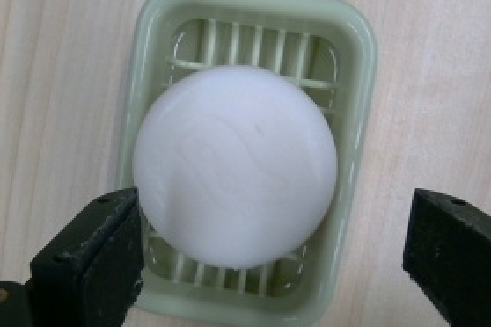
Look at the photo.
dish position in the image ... 356,90
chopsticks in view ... no
